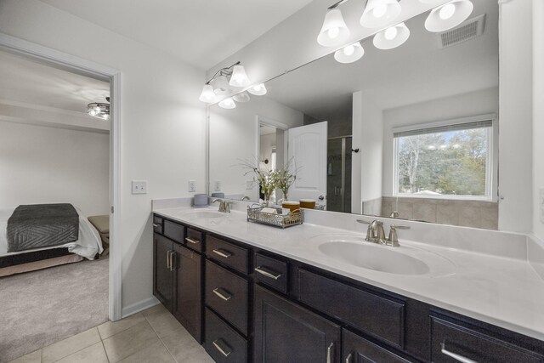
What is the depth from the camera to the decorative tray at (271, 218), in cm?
144.3
